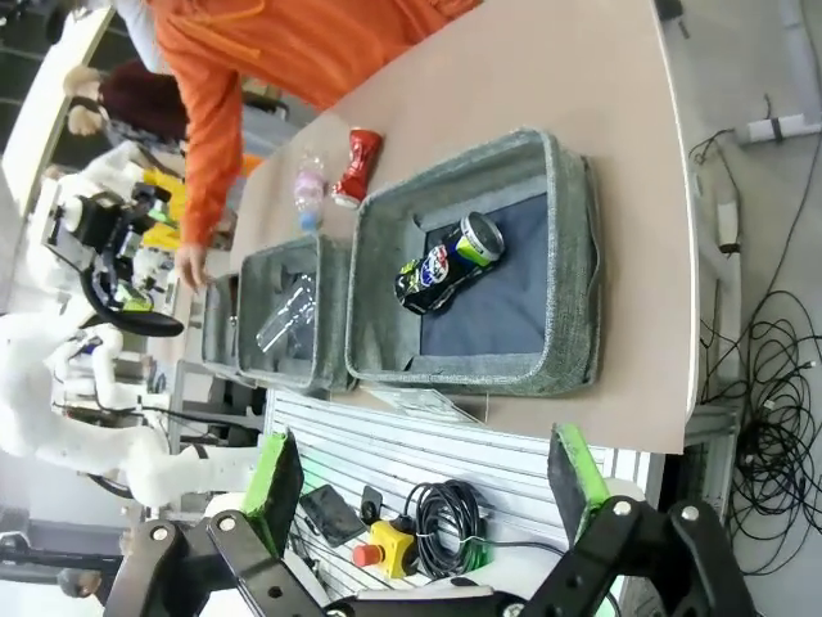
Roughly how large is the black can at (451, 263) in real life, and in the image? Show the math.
Real span: about 13.7 cm
Endpoints: (402, 304), (496, 227)
Apparent span = sqrt((496 - 402)^2 + (304 - 227)^2) = 122 px
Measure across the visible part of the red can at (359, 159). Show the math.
Real span: about 13.0 cm
Endpoints: (344, 206), (369, 130)
Apparent span = sqrt((369 - 344)^2 + (206 - 130)^2) = 80 px
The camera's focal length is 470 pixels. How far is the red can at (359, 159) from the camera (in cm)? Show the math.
Distance from the camera = focal length * real span / apparent span = 470 * 13.0 / 80 = 76.4 cm
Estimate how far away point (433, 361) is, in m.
0.540
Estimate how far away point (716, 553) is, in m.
0.075
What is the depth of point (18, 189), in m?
3.383
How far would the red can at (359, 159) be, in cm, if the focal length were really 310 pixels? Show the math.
Distance from the camera = focal length * real span / apparent span = 310 * 13.0 / 80 = 50.4 cm
